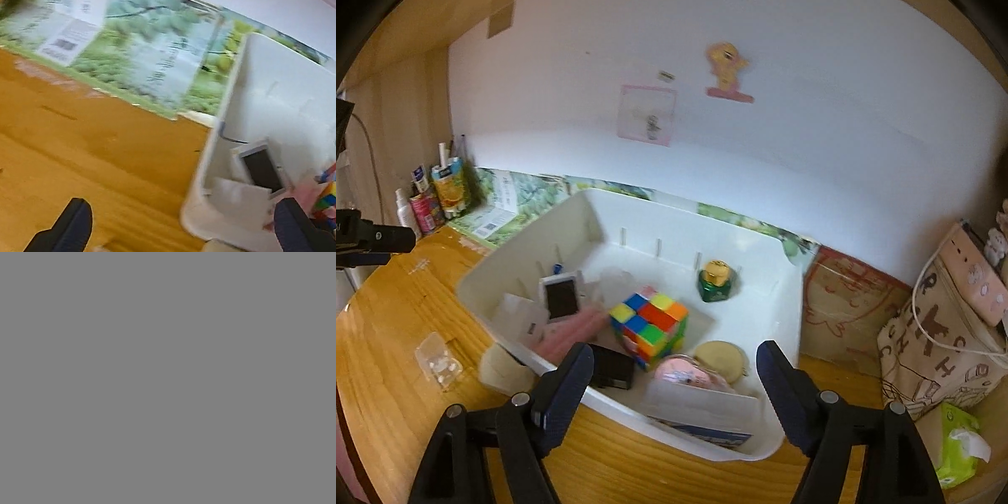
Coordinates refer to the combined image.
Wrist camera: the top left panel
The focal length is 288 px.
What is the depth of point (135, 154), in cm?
30.8
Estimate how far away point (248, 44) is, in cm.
34.7
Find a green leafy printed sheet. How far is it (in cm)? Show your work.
Position in the image: (127, 38)
Edges: (188, 111), (222, 7)
Span in the image = sqrt((222 - 188)^2 + (111 - 7)^2) = 109 px
Actual span ≈ 13.8 cm
Depth = focal length * actual span / span in the image = 288 * 13.8 / 109 = 36.5 cm
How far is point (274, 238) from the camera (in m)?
0.21
